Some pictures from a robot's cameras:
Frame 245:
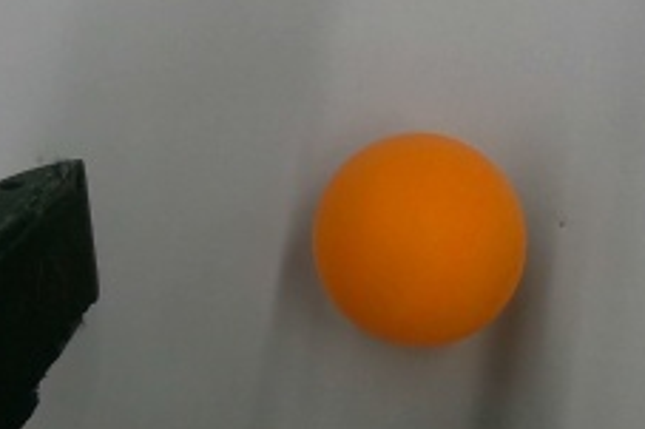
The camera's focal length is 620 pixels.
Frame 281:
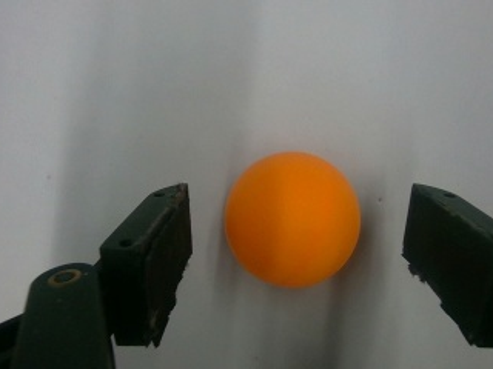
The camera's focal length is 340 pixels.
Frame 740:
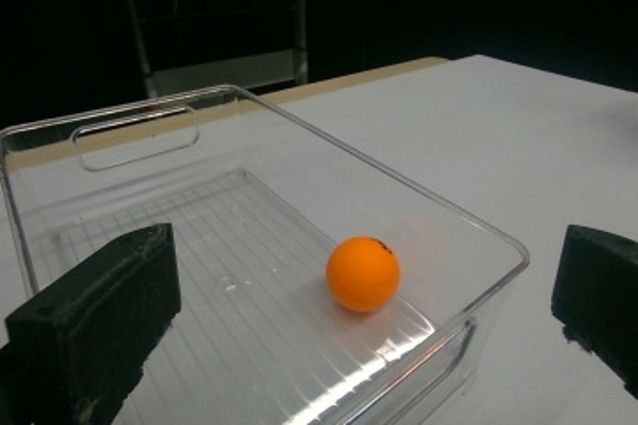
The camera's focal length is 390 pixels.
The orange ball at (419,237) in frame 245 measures 3.9 centimetres across.
